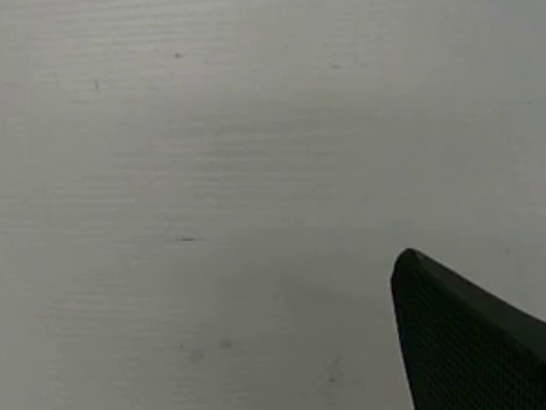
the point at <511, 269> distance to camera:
322 millimeters.
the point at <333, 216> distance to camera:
317 millimeters.
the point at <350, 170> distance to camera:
313 millimeters.
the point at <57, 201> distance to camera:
316 millimeters.
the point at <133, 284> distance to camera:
324 millimeters.
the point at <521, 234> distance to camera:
319 millimeters.
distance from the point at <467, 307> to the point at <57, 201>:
240 millimeters.
